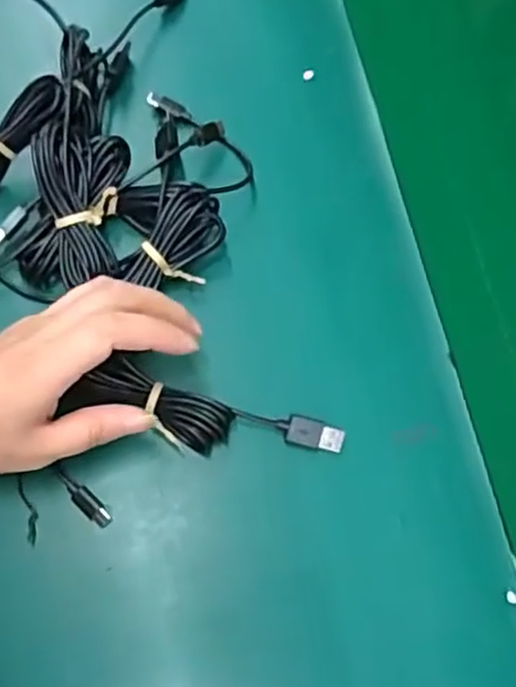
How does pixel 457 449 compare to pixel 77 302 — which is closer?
pixel 77 302

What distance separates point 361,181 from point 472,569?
0.220m

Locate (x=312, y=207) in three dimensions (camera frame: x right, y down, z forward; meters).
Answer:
(0.031, -0.078, 0.438)

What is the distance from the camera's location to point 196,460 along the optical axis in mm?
382

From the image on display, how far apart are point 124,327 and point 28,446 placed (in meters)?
0.071

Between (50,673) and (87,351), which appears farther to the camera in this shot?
(50,673)

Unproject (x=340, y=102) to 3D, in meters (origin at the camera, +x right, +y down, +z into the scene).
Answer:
(0.048, -0.143, 0.458)

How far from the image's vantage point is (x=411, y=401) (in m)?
0.405

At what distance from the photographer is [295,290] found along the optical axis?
43.0 cm

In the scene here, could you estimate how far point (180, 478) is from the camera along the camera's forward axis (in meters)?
0.379

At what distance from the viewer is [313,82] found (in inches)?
18.51

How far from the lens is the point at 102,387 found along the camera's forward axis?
0.374 m

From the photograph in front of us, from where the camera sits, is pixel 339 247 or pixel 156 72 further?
pixel 156 72

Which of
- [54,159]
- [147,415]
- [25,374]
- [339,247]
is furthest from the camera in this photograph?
[339,247]

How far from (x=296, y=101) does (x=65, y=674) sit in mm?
357

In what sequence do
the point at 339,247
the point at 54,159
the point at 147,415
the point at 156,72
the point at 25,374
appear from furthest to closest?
the point at 156,72, the point at 339,247, the point at 54,159, the point at 147,415, the point at 25,374

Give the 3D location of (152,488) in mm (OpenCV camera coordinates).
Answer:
(-55, 76, 376)

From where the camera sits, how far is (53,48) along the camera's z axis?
450 millimetres

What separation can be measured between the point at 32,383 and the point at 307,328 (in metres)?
0.171

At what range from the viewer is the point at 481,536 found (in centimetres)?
38.1

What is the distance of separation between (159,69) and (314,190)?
0.134 metres

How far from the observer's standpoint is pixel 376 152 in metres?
0.434

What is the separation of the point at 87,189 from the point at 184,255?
6.3cm
